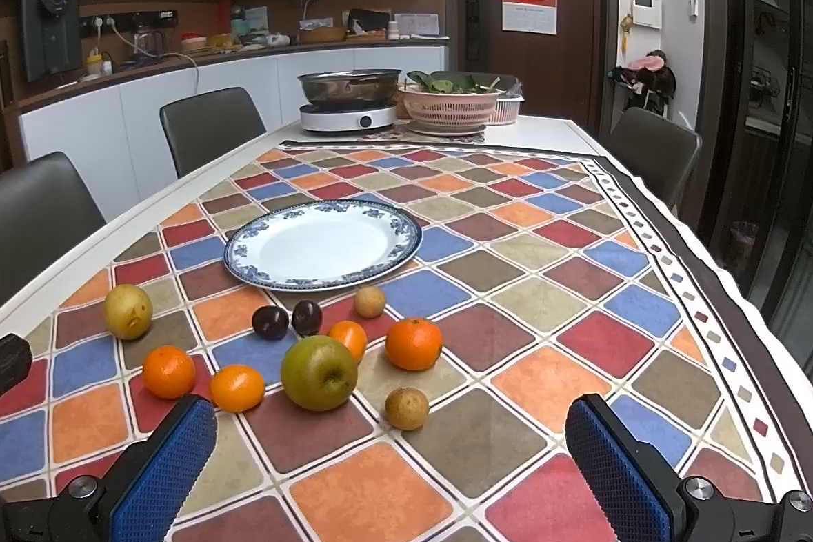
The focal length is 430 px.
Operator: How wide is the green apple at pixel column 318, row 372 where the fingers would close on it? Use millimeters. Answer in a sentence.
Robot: A grasp on the green apple at pixel column 318, row 372 requires a jaw opening of about 48 millimeters.
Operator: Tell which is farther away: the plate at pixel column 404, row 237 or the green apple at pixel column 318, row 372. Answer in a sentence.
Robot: Of the plate at pixel column 404, row 237 and the green apple at pixel column 318, row 372, the more distant from the viewpoint is the plate.
